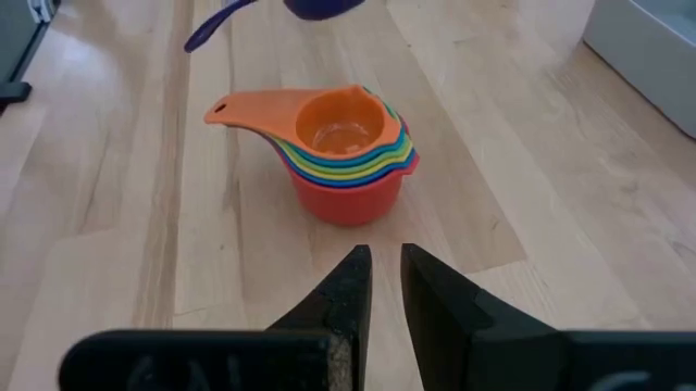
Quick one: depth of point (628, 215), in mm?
approx. 247 mm
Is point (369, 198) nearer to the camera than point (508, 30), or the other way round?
point (369, 198)
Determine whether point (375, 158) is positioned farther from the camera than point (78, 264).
no
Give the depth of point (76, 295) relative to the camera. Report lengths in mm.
approx. 236 mm
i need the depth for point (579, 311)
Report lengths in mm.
approx. 212 mm
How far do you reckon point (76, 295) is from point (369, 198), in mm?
approx. 208 mm
